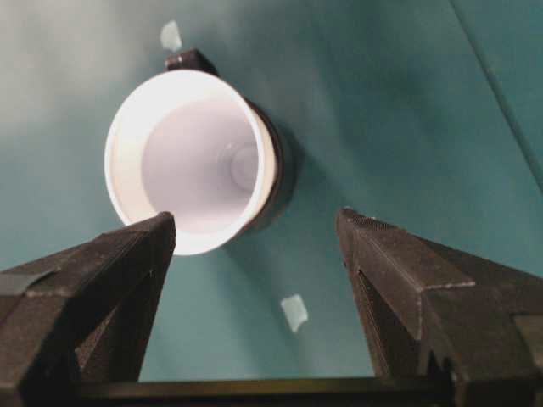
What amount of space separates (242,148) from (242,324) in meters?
0.106

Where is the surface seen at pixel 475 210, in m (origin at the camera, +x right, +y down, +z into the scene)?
(0.116, -0.001, 0.308)

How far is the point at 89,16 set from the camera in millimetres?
365

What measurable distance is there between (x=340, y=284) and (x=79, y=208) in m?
0.176

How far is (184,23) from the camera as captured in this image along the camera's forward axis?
350 mm

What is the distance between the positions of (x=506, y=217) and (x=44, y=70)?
0.306 metres

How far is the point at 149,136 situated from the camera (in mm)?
262

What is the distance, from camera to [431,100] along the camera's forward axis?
315 millimetres

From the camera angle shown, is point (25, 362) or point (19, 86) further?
point (19, 86)

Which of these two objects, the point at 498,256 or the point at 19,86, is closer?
the point at 498,256

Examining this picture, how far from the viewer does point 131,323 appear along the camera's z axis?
124 mm

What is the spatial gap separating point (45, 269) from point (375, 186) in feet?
0.816

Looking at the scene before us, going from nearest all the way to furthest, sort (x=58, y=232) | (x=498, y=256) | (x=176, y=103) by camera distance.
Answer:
(x=176, y=103)
(x=498, y=256)
(x=58, y=232)

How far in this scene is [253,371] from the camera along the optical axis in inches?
13.08

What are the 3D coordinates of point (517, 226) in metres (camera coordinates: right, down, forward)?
(0.137, 0.008, 0.303)

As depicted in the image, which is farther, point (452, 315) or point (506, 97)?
point (506, 97)

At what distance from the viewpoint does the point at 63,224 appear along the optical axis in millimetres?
363

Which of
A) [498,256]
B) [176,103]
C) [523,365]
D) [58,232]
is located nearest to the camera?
[523,365]

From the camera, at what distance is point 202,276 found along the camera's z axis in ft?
1.119

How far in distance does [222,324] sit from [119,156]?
0.441 feet

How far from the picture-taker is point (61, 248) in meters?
0.363

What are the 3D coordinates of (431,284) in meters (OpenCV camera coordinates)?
(0.025, 0.011, 0.085)

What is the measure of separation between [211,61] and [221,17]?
0.092ft
